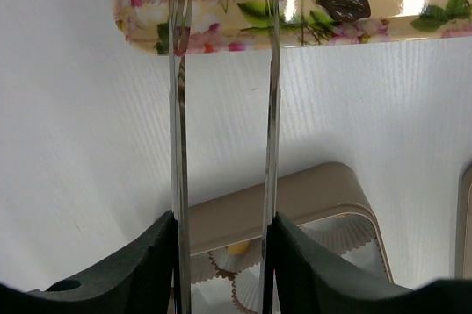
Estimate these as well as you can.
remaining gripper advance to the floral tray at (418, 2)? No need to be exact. 5 in.
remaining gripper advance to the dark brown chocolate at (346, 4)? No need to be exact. 5 in.
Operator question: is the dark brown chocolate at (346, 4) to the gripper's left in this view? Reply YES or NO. NO.
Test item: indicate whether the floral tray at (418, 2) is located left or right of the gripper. Right.
